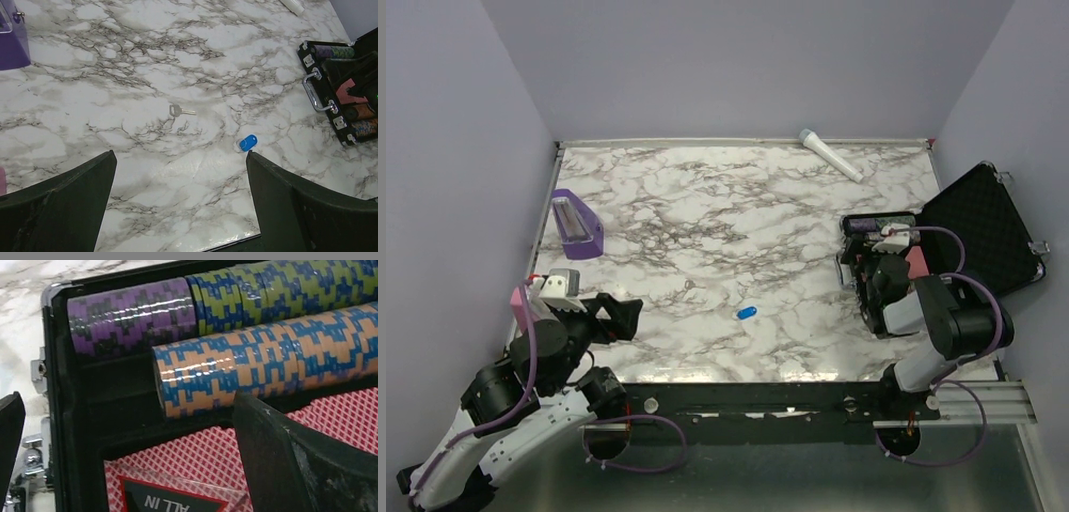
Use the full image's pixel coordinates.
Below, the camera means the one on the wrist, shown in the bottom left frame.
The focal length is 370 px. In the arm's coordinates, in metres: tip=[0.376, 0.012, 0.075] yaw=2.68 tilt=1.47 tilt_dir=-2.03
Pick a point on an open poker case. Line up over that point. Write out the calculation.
Open poker case: pixel (122, 502)
Going straight down, the gripper lands at: (134, 437)
Offset right in the picture ≈ -0.007 m
Offset up in the picture ≈ -0.029 m
Picture right, in the arm's axes = (cos(yaw), sin(yaw)) = (cos(2.68), sin(2.68)) = (-0.895, 0.445)
Picture up, in the arm's axes = (-sin(yaw), cos(yaw)) = (-0.445, -0.895)
Move = offset right × picture right + offset up × picture up = -0.007 × (-0.895, 0.445) + (-0.029) × (-0.445, -0.895) = (0.019, 0.023) m
Goal = tip + move = (0.376, 0.012) + (0.019, 0.023) = (0.395, 0.035) m
Distance to move = √(0.019² + 0.023²) = 0.030 m
Lined up to begin with (within 0.02 m)? 0.030 ≥ 0.02, so no
